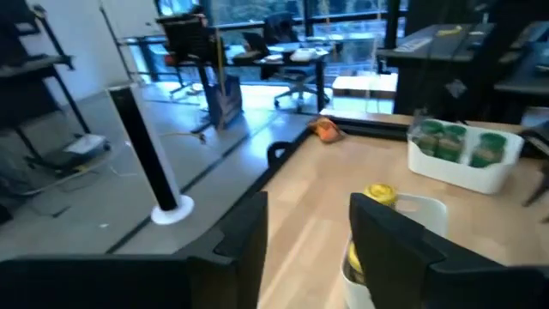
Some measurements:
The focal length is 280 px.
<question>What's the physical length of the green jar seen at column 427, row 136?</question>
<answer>about 0.07 m</answer>
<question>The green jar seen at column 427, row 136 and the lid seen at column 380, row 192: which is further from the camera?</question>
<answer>the green jar</answer>
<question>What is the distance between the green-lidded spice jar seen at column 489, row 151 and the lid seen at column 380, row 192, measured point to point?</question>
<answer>about 0.28 m</answer>
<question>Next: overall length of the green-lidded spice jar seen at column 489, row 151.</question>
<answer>about 0.07 m</answer>
